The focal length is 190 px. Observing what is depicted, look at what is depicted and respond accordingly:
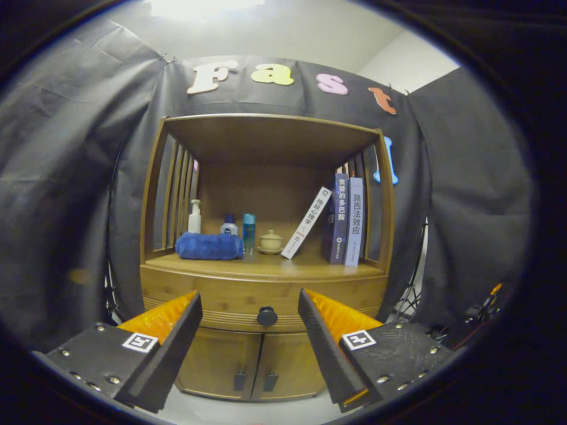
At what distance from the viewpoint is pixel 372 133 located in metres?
0.42

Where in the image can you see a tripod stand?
(410, 301)

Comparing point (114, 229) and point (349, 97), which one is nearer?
point (114, 229)

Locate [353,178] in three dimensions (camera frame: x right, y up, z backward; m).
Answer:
(0.186, 0.102, -0.480)

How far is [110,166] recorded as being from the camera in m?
0.54

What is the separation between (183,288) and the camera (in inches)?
12.05

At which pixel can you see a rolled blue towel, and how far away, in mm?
(209, 245), 431 mm

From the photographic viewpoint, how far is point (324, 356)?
0.07m

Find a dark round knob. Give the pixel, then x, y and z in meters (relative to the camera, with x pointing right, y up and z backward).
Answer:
(267, 316), at (-0.021, -0.208, -0.291)

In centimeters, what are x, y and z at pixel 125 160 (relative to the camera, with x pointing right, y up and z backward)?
(-65.6, 26.9, -59.2)

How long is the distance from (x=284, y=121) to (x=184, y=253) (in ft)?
1.39

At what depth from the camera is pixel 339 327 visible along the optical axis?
3.42 inches

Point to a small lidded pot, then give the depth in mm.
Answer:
(271, 241), 600 mm

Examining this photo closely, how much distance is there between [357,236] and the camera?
1.499 ft

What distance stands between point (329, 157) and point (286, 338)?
0.61m

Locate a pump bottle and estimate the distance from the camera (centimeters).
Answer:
[194, 217], 58.6 centimeters

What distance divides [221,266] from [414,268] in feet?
3.40

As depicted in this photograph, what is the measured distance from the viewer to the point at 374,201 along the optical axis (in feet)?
2.68

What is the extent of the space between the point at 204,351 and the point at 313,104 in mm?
1160

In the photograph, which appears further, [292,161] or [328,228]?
[292,161]

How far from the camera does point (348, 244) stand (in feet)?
1.51

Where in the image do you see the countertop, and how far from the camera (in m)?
(271, 267), 0.429 m

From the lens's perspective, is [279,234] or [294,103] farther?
[294,103]
